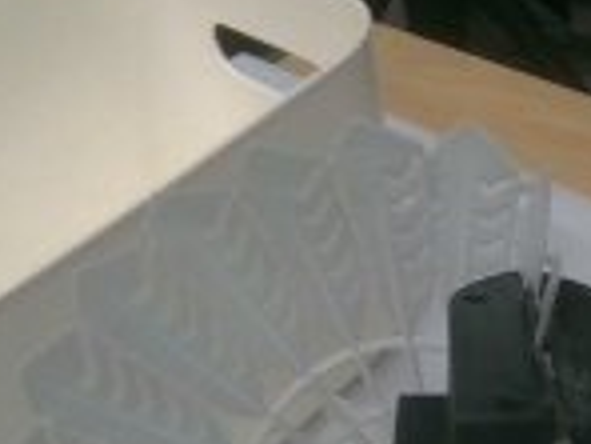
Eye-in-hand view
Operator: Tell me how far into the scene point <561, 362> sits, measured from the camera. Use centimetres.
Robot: 8.7
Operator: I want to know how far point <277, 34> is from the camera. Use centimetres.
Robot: 35.7
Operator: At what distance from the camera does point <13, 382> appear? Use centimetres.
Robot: 24.2
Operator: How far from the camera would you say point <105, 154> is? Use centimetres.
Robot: 44.5
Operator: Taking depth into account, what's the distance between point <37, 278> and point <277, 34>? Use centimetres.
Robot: 16.4
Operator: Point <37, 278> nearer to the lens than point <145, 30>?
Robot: Yes.
